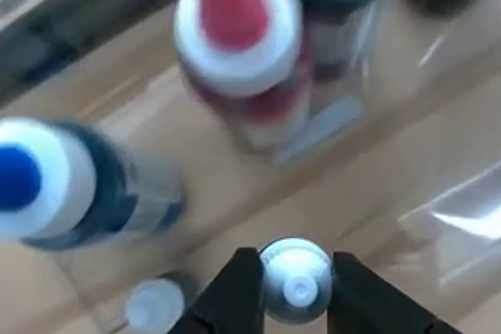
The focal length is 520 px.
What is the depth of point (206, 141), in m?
0.21
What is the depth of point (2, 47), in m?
0.21
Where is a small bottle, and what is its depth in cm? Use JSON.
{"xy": [244, 59], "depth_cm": 11.0}
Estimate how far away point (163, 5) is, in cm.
21.3
